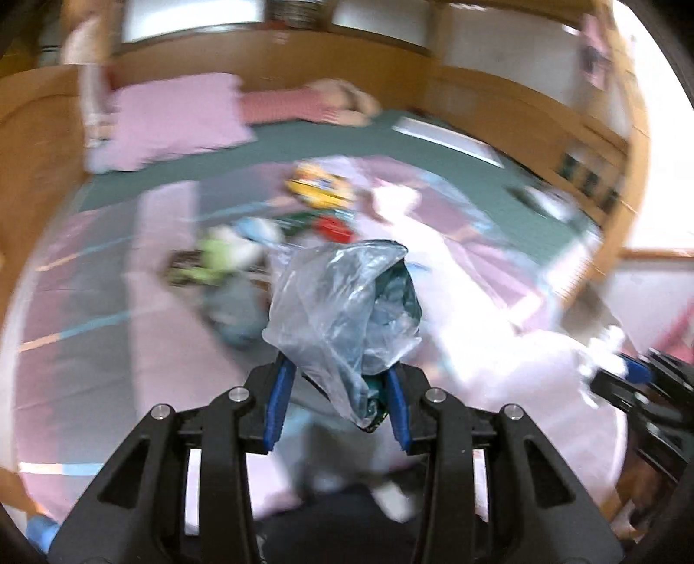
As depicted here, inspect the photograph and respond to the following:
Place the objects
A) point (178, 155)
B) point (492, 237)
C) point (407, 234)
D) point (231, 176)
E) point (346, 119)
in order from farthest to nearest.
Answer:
point (346, 119)
point (178, 155)
point (231, 176)
point (492, 237)
point (407, 234)

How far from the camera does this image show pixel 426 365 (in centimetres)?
29.6

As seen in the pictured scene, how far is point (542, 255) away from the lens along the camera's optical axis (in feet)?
1.703

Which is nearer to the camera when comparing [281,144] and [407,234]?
[407,234]

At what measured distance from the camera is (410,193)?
50.5 centimetres

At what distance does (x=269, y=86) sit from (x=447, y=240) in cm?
125.8

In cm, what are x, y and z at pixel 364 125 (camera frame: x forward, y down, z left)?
(103.4, -67.7, -12.0)

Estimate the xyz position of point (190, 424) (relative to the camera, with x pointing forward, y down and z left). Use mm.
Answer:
(64, 45, 45)

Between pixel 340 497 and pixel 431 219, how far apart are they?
51.7 centimetres

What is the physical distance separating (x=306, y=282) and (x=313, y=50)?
1.556 m

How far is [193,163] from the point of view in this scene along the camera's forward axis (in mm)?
625

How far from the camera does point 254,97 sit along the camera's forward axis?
2.822 ft

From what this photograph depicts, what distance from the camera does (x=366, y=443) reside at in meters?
0.230

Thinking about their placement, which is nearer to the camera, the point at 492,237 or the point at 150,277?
the point at 150,277

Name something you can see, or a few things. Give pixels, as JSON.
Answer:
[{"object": "crumpled clear plastic bag", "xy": [343, 313]}]

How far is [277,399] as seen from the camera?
7.7cm

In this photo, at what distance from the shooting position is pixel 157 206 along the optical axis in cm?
46.3
